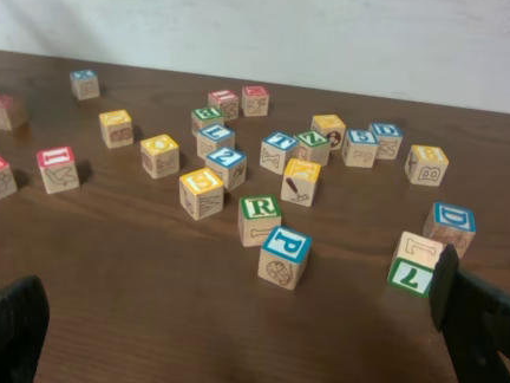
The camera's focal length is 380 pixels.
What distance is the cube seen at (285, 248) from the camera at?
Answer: 27.7 cm
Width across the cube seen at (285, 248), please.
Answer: 3.3 cm
